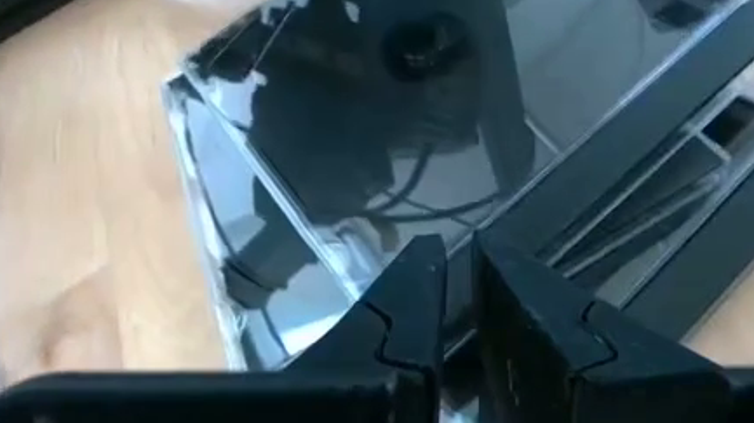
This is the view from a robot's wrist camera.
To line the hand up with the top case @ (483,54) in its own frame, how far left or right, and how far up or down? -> Right: 1.6 cm; up: 2.2 cm
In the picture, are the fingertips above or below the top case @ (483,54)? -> Below
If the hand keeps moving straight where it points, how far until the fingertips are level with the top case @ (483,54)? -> 8.1 cm
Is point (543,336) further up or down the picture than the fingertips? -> Down
